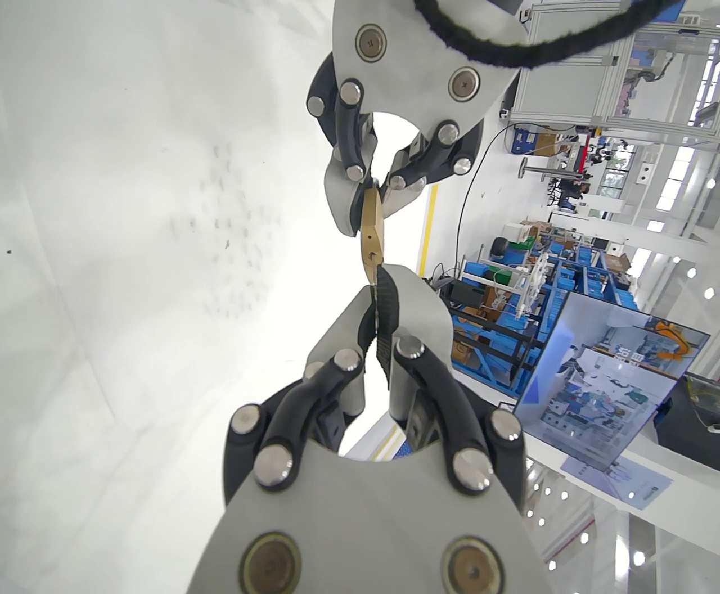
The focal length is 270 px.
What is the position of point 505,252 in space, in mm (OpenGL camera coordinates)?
(2208, 480, -4182)

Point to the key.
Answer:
(374,274)

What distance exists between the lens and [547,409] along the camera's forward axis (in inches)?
80.63

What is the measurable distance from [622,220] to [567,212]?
0.95 metres

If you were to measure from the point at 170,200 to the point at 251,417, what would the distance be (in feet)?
0.59

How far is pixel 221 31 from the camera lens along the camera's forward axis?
0.550 ft

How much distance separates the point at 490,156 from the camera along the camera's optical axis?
2.82 metres

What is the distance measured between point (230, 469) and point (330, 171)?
127 millimetres

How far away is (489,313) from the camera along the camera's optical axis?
292.2 cm

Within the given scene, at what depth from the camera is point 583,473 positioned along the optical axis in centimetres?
260.4

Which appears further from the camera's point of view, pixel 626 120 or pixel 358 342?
pixel 626 120

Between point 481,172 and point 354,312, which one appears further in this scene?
point 481,172

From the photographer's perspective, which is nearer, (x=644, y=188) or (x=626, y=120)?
(x=626, y=120)

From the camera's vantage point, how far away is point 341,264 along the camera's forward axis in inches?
13.81

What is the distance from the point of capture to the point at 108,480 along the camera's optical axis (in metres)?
0.20

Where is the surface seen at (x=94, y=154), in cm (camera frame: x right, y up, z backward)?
(-15.8, 7.5, -14.0)

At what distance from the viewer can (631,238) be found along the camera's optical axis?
4.39m

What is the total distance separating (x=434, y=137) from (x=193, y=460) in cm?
36.7
